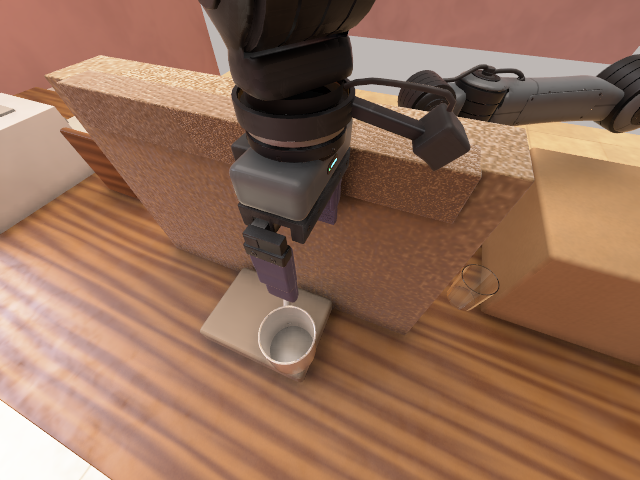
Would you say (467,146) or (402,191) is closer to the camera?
(467,146)

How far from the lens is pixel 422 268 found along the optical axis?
0.338m

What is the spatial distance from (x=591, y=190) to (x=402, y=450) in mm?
570

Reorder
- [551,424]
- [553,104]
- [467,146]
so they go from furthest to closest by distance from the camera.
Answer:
[551,424], [553,104], [467,146]

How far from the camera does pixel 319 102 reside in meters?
0.125

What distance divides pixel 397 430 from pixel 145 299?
1.896 ft

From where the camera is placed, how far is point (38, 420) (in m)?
0.433

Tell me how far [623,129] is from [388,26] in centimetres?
513.6

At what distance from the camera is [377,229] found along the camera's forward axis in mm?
315

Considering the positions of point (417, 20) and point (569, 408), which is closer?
point (569, 408)

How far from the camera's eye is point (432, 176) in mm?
223

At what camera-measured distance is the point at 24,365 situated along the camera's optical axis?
1.597 feet

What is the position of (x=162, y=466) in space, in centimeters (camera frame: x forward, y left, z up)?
(39.6, 24.9, -35.8)

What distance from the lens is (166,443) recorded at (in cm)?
41.4

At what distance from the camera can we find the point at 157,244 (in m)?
0.666

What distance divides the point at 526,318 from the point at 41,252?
1152mm

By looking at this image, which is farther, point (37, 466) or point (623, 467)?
point (37, 466)

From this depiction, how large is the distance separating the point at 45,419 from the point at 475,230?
73.3cm

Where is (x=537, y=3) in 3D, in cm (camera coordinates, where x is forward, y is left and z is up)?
(344.2, -298.3, 324.4)

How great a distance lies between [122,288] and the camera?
587mm

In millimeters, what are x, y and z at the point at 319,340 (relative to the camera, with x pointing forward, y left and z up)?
(513, 1, -206)

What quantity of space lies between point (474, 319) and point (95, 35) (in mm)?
3011

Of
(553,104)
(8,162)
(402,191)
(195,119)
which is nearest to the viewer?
(402,191)
